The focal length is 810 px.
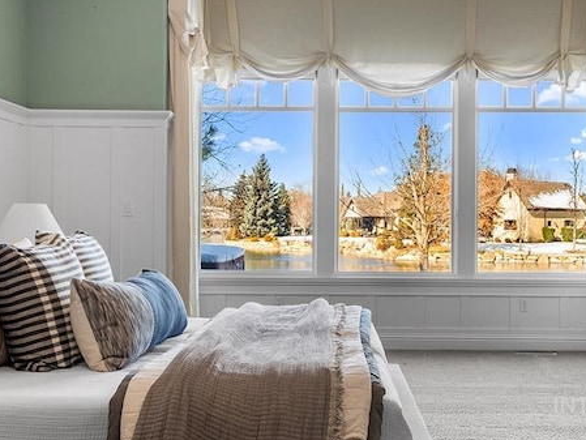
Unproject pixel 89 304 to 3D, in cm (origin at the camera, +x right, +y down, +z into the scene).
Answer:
(-63, 26, 256)

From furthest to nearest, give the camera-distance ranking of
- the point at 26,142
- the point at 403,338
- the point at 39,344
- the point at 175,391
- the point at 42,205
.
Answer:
the point at 403,338, the point at 26,142, the point at 42,205, the point at 39,344, the point at 175,391

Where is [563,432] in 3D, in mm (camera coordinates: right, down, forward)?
(1303, 1027, 3861)

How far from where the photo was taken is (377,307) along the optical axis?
20.2ft

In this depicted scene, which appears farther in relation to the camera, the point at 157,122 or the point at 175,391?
the point at 157,122

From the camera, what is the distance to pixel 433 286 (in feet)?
20.2

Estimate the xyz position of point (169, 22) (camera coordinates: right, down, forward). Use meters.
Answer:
(-0.80, -1.27, 5.26)

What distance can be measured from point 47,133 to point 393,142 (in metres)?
2.56

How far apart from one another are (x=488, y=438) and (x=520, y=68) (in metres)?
3.17

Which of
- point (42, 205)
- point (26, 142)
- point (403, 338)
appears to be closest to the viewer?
point (42, 205)

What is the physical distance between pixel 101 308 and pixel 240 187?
3.78m

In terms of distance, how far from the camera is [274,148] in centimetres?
628

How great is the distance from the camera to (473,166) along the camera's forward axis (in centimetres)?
615

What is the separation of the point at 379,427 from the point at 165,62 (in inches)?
147

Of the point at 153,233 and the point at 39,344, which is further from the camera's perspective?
the point at 153,233

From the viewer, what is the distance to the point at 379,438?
1999 millimetres

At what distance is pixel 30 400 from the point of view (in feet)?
7.03

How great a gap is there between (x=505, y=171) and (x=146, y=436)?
4.73m

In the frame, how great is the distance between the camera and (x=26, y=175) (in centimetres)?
523

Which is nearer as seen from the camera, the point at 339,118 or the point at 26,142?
the point at 26,142

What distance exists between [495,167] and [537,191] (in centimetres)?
38

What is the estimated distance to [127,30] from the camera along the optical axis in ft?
17.2

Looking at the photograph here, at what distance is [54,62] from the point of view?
17.2ft
